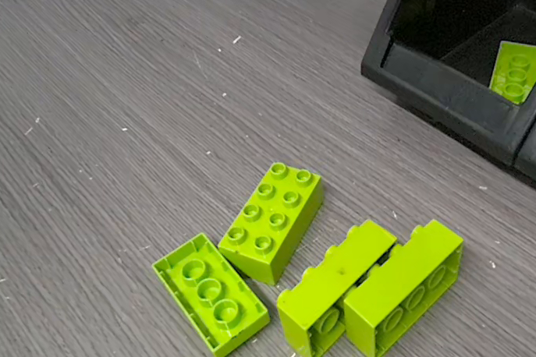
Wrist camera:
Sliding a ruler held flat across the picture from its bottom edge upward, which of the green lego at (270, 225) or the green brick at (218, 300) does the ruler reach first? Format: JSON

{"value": "the green brick"}

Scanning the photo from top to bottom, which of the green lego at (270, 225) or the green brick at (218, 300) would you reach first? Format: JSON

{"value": "the green lego"}

